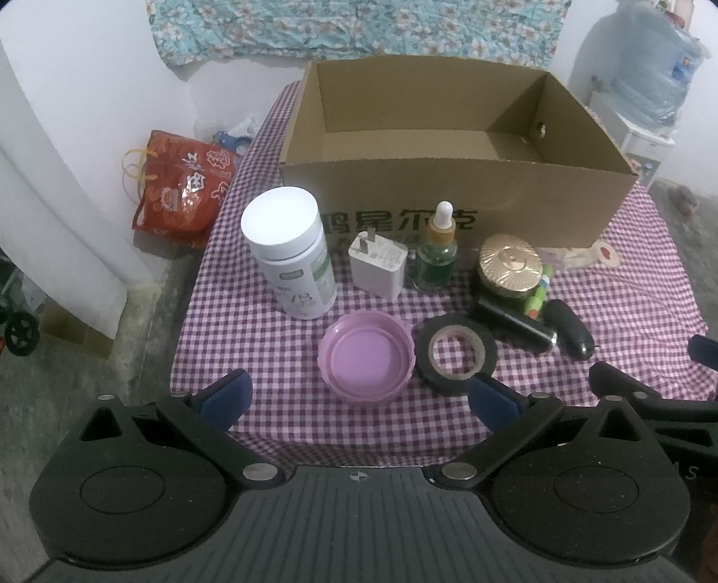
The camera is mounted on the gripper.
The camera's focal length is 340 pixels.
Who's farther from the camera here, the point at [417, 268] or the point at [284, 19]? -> That would be the point at [284, 19].
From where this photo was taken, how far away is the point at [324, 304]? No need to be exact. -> I'd estimate 11 inches.
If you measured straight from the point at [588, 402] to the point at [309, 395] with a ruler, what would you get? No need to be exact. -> The distance is about 10 inches.
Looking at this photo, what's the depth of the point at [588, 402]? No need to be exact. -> Approximately 9 inches.
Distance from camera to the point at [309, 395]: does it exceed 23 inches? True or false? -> false
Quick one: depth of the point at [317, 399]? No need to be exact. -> It's roughly 10 inches from the lens.
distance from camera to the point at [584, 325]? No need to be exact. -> About 11 inches from the camera.
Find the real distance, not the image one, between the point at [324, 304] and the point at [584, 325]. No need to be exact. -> 10 inches
